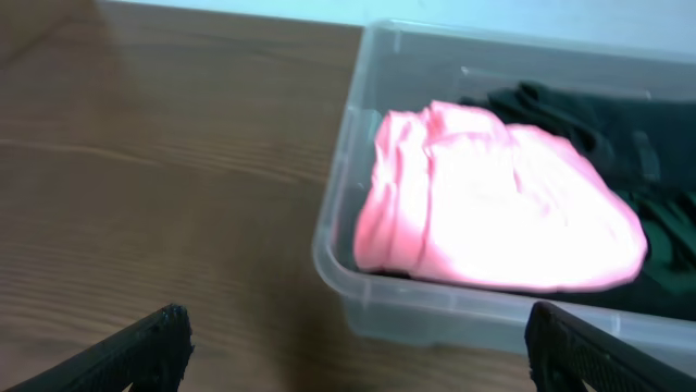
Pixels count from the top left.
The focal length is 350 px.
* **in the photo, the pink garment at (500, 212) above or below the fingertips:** Above
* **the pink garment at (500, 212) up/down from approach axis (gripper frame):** Down by 1.3 inches
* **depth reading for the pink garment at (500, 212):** 8.7 inches
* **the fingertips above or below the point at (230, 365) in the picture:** Above
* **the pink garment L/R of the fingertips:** Right
